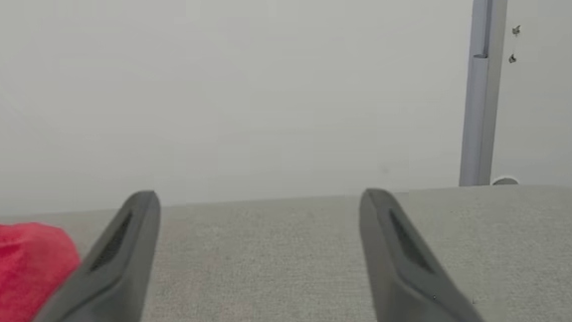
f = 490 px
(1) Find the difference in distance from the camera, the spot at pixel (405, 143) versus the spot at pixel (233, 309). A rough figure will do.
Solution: 326mm
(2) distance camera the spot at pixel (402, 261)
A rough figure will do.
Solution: 91mm
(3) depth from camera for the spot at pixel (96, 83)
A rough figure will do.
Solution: 621mm
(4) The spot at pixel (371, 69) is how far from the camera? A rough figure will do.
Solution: 639mm
